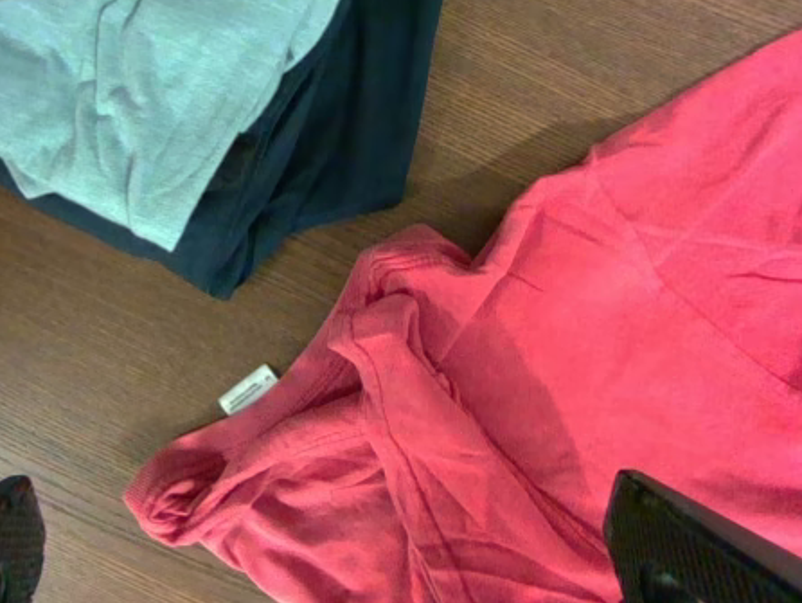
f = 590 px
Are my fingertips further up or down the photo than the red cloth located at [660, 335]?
down
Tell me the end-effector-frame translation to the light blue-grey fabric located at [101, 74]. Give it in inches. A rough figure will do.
4 inches left, 2 inches up and 7 inches forward
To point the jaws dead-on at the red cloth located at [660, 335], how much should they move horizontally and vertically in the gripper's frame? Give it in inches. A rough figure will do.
7 inches right and 3 inches down
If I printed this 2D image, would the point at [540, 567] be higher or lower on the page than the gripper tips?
lower
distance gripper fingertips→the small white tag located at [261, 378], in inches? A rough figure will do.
about 9 inches
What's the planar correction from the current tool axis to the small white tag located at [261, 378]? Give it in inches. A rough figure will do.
1 inch left and 4 inches down
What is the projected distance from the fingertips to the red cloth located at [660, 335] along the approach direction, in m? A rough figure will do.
about 0.19 meters
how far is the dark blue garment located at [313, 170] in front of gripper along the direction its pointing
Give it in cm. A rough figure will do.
about 21 centimeters
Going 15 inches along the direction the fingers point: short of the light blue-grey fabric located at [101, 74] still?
no
